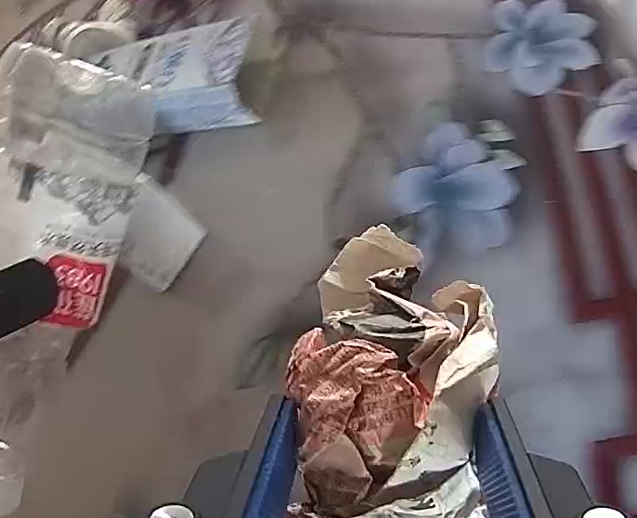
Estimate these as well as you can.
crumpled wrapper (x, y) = (393, 382)
